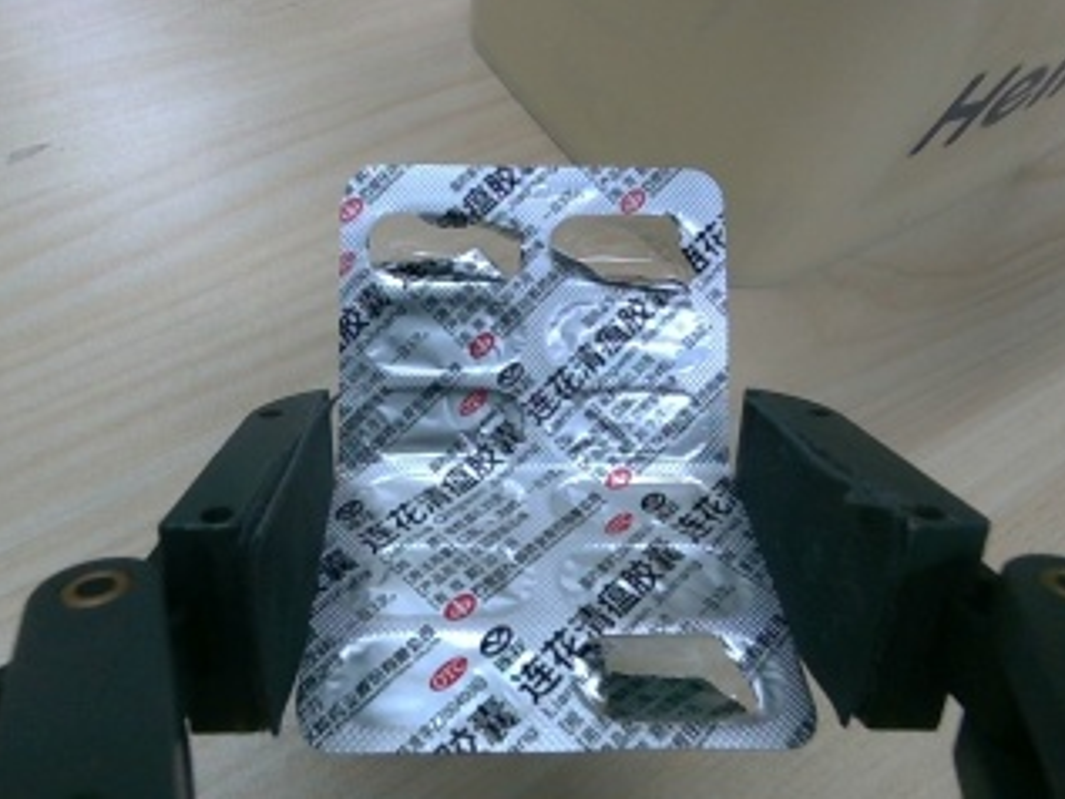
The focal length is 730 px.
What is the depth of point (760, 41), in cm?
13.7
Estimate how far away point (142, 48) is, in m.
0.22
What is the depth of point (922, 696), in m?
0.07
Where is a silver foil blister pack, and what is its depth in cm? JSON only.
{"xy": [545, 616], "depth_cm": 8.9}
